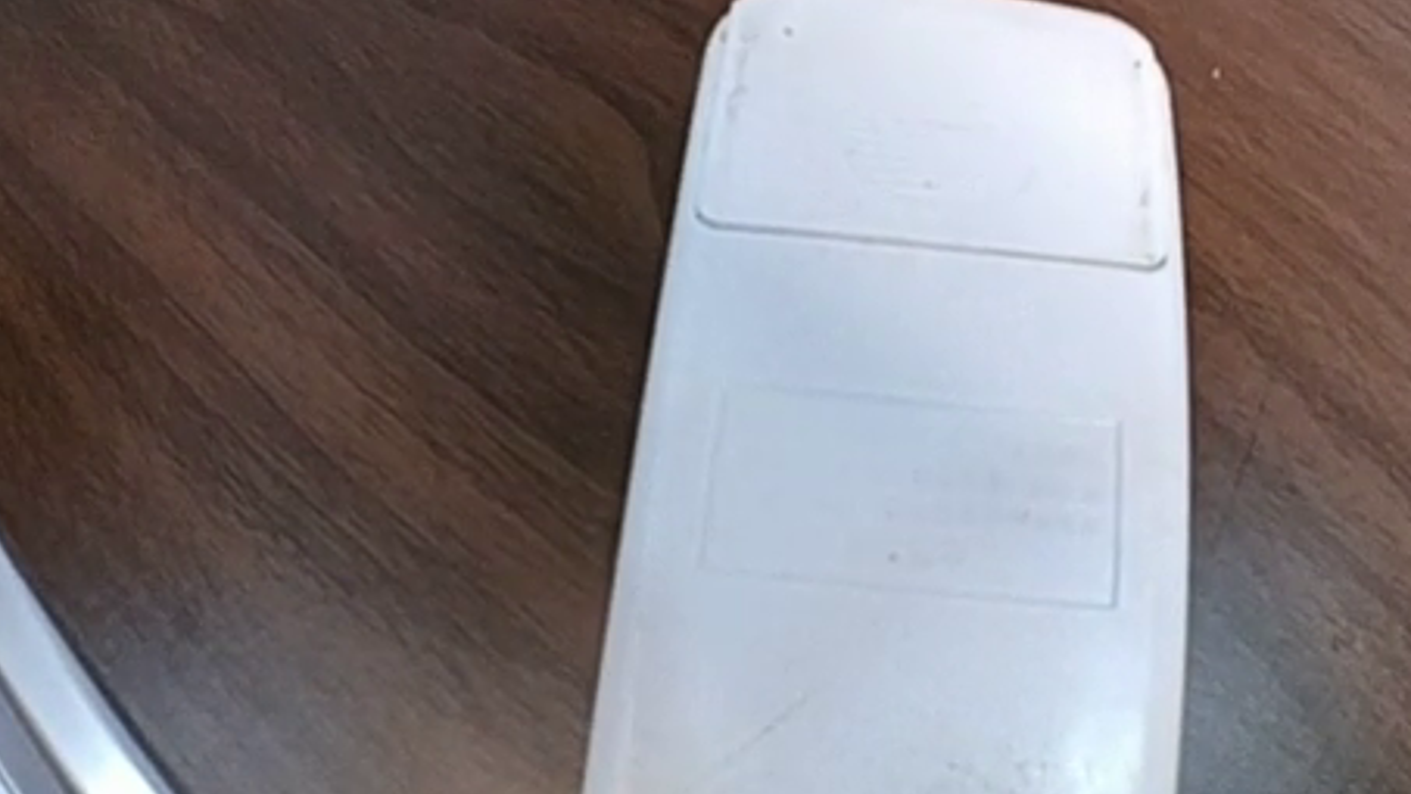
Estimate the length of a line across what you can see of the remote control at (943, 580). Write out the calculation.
True size ≈ 5.2 cm
Edges: (620, 539), (1185, 611)
Size in pixels = √((1185 − 620)² + (611 − 539)²) = 570 px
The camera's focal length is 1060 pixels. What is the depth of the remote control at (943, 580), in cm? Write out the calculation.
Depth = focal length × true size ÷ size in pixels = 1060 × 5.2 ÷ 570 = 9.7 cm
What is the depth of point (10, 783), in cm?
10.4
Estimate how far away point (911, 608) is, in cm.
9.0
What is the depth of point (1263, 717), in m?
0.100
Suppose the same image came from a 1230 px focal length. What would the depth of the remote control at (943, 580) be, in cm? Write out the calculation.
Depth = focal length × true size ÷ size in pixels = 1230 × 5.2 ÷ 570 = 11.2 cm
